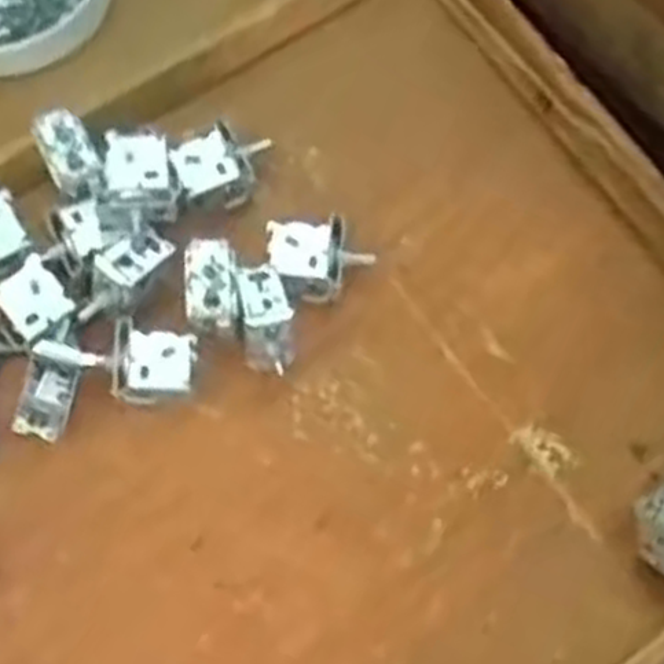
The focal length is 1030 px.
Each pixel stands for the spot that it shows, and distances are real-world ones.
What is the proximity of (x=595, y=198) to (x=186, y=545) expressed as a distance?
0.297 m

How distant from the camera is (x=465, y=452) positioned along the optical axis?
53.0cm

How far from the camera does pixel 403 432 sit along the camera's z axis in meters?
0.531

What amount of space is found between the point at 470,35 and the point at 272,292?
0.708 ft

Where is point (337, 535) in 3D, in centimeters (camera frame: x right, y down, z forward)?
(0.3, 10.2, 50.5)

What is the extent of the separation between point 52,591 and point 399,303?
9.13 inches

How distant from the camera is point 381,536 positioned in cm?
50.6

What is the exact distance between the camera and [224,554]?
1.620 feet

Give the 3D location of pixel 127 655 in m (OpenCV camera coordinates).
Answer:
(-0.098, 0.155, 0.477)

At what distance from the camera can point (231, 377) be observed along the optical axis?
1.754ft

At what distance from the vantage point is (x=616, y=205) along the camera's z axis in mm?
590

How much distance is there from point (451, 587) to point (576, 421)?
0.380 ft

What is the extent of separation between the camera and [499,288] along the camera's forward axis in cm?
57.3

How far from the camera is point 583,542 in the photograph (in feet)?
1.677

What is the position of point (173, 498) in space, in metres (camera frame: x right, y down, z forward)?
(-0.078, 0.083, 0.503)

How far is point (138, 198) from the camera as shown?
0.524m
